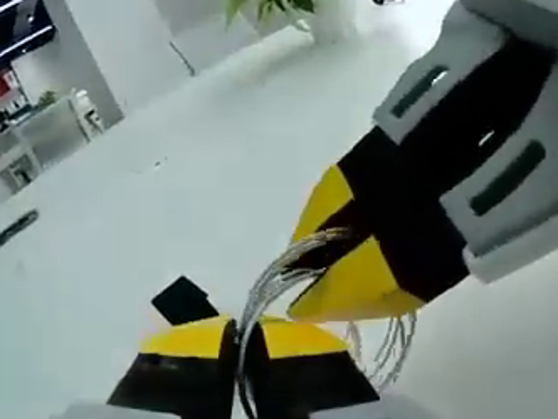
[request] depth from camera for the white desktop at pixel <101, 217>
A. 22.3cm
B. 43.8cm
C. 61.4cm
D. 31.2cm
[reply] B
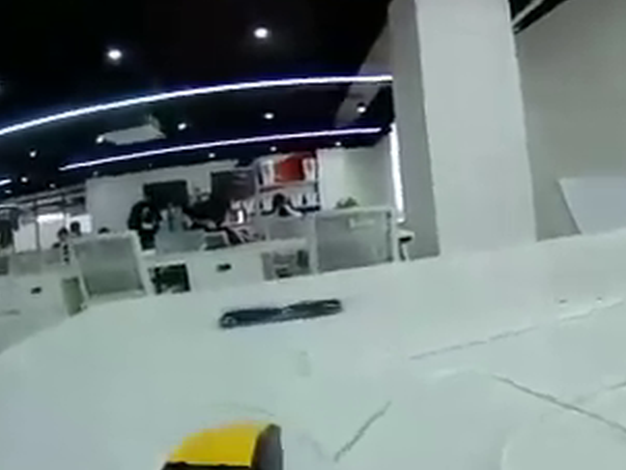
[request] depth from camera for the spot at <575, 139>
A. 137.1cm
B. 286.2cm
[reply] B
